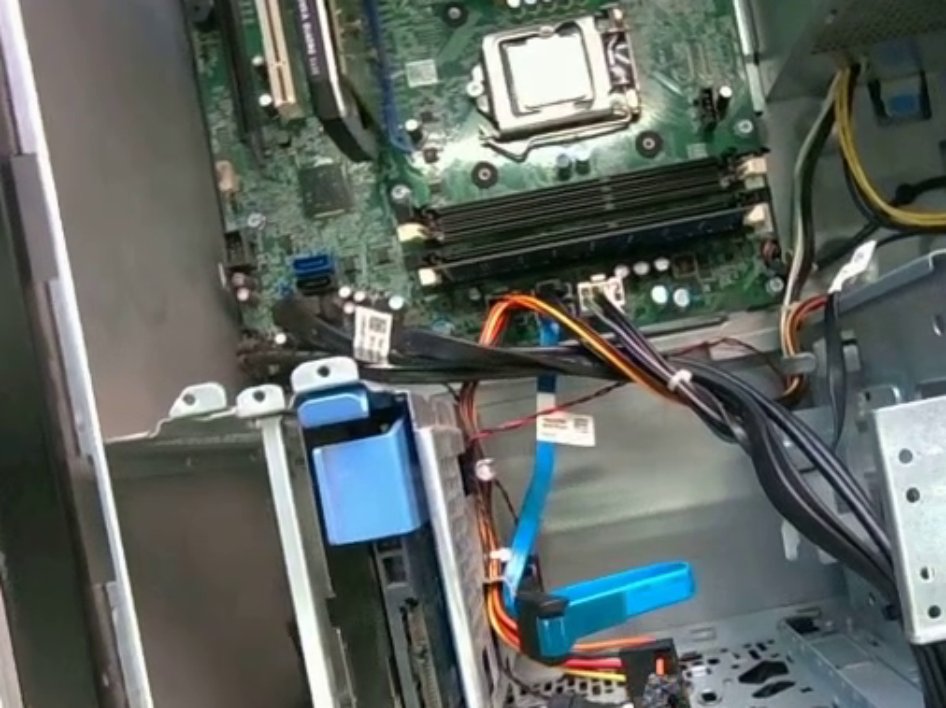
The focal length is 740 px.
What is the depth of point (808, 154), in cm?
32.3
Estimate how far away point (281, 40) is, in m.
0.32
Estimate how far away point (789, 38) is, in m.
0.30
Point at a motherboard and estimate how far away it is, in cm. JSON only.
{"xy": [436, 146], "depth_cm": 33.1}
